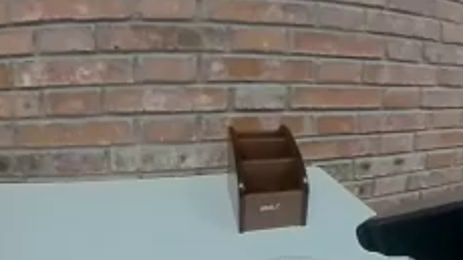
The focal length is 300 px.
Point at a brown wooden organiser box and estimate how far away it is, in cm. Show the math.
Position in the image: (264, 162)
Opposite edges: (263, 132), (273, 227)
Size in pixels = √((273 - 263)² + (227 - 132)²) = 96 px
Actual size ≈ 15.2 cm
Distance = focal length × actual size / size in pixels = 300 × 15.2 / 96 = 47.5 cm
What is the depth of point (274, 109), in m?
0.63
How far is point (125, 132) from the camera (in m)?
0.54
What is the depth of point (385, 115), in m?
0.71
